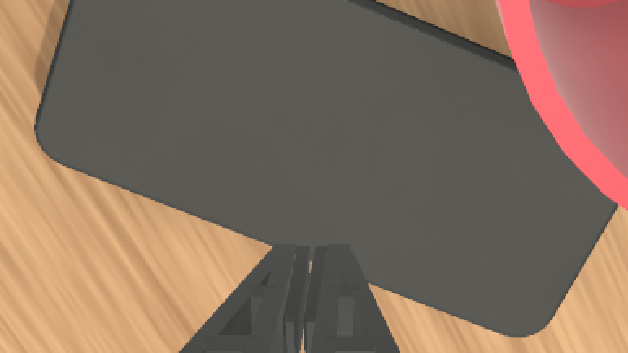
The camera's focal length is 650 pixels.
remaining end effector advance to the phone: 5.9 cm
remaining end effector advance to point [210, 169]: 5.9 cm
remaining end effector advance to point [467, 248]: 5.8 cm
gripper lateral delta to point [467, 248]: right 3.8 cm
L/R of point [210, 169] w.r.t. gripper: left
